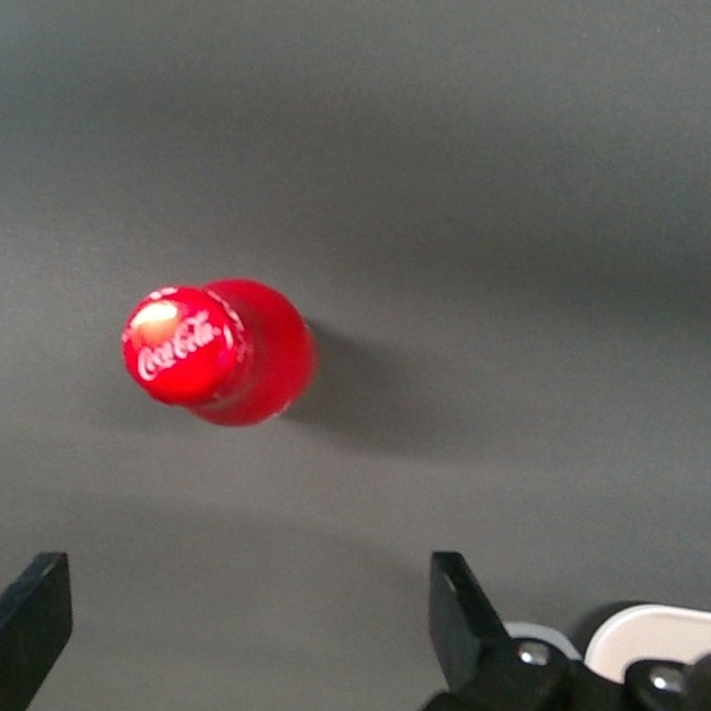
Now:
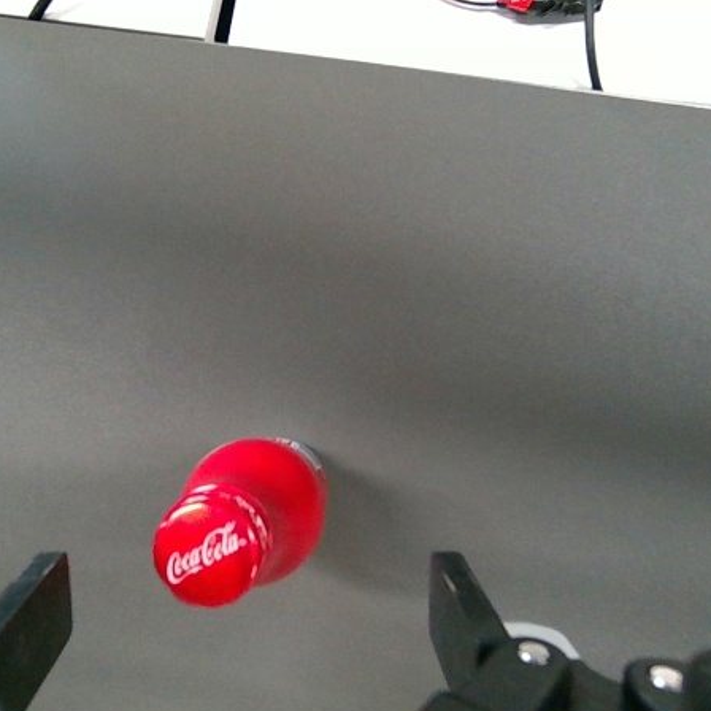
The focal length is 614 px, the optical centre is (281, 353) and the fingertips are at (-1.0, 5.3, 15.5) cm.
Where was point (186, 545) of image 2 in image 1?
[157, 339]
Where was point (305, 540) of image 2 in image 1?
[293, 376]
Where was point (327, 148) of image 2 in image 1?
out of view
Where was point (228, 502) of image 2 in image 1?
[200, 296]
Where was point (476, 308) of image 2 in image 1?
[465, 161]
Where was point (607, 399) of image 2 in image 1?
[605, 246]
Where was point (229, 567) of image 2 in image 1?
[204, 359]
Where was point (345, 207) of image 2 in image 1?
[321, 61]
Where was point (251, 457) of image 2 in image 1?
[235, 291]
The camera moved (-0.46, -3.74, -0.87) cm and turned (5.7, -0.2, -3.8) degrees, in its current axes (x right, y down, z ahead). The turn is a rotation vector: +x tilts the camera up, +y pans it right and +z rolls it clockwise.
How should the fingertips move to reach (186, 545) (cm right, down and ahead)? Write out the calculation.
Same point in image 1: (157, 339)
Lens distortion: small
Without the rotation = (157, 339) rotated by (-5.7, 0.2, 3.8) degrees = (158, 392)
Disparity in y = 392 − 545 = -153 px
Pixels from centre = 392 − 353 = 39 px
Depth = (focal length × move down − pixels from centre × move ahead) ÷ disparity = (614 × (-3.74) − 39 × (-0.87)) ÷ (-153) = (-2296.36 − (-33.93)) ÷ (-153) = -2262.43 ÷ (-153) = 14.8 cm
Right of the camera = (x − centre x) × depth ÷ focal length = (186 − 281) × 14.8 ÷ 614 = -2.3 cm
Down from the camera = (y − centre y) × depth ÷ focal length = (545 − 353) × 14.8 ÷ 614 = 4.6 cm
Offset = (right, down, depth) − fingertips = (-2.3, 4.6, 14.8) − (-1.0, 5.3, 15.5) = (-1.3, -0.7, -0.7) cm
Would the fingertips close on that exact spot? yes
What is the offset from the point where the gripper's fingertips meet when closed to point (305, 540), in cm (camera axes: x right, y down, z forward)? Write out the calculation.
Same point in image 1: (293, 376)
Lens distortion: small
Without the rotation = (293, 376) rotated by (-5.7, 0.2, 3.8) degrees = (292, 438)
Disparity in y = 438 − 540 = -102 px
Pixels from centre = 438 − 353 = 85 px
Depth = (focal length × move down − pixels from centre × move ahead) ÷ disparity = (614 × (-3.74) − 85 × (-0.87)) ÷ (-102) = (-2296.36 − (-73.95)) ÷ (-102) = -2222.41 ÷ (-102) = 21.8 cm
Right of the camera = (x − centre x) × depth ÷ focal length = (305 − 281) × 21.8 ÷ 614 = 0.9 cm
Down from the camera = (y − centre y) × depth ÷ focal length = (540 − 353) × 21.8 ÷ 614 = 6.6 cm
Offset = (right, down, depth) − fingertips = (0.9, 6.6, 21.8) − (-1.0, 5.3, 15.5) = (1.9, 1.3, 6.3) cm
Would the fingertips close on that exact spot? no
